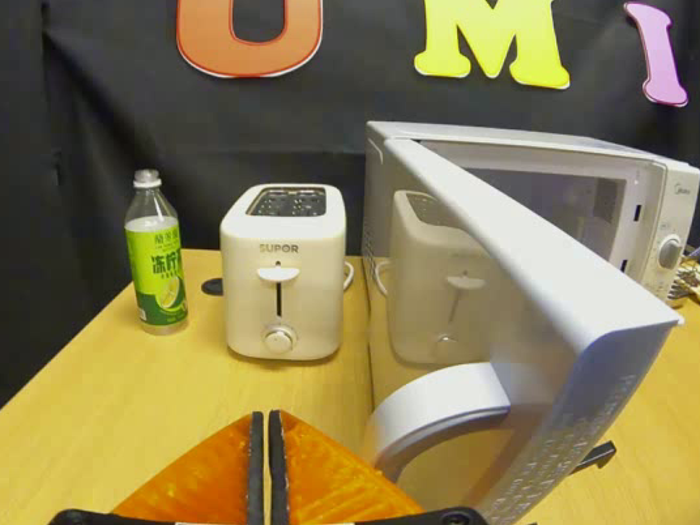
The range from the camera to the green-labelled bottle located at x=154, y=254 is 37.2cm.
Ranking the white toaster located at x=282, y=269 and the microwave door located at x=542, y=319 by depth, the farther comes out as the white toaster.
